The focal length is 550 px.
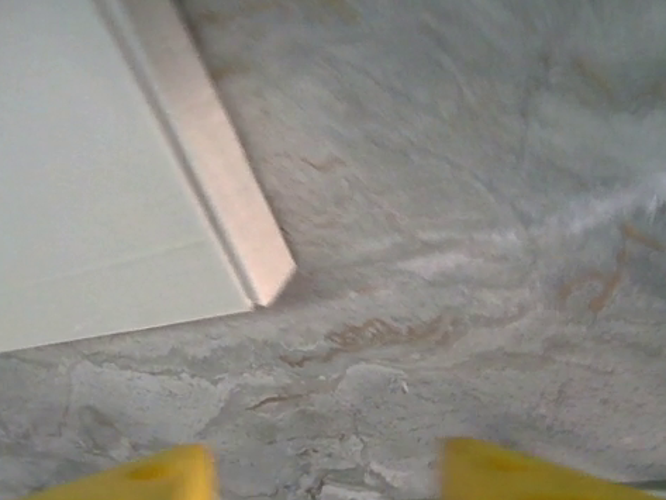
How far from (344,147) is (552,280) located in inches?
3.00

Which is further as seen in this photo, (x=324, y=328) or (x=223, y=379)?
(x=223, y=379)

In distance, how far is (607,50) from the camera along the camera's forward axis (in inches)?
5.37

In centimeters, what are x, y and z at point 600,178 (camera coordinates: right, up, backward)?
(7.3, 1.9, -15.1)

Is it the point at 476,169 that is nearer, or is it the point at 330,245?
the point at 476,169

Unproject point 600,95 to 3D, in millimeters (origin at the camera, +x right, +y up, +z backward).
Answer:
(68, 39, -141)

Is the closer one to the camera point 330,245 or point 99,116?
point 99,116

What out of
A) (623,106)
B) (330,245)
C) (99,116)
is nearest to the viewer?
(623,106)

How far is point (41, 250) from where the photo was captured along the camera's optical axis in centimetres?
20.3

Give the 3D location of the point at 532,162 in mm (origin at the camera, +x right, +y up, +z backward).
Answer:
(56, 24, -155)

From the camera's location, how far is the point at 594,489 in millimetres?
72

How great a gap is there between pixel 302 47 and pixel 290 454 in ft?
0.596

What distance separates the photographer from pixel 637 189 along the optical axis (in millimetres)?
149

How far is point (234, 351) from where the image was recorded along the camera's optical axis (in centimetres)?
23.6

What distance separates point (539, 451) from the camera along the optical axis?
20.2 centimetres

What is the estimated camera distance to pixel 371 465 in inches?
9.40

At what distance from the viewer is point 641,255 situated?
156 mm

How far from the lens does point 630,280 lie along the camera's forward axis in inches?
6.33

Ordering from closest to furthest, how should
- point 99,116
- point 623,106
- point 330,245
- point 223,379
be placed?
point 623,106
point 99,116
point 330,245
point 223,379

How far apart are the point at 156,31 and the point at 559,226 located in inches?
5.14

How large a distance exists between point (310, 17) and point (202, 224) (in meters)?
0.069

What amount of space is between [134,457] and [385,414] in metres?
0.168

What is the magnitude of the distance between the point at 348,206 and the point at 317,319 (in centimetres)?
5.1
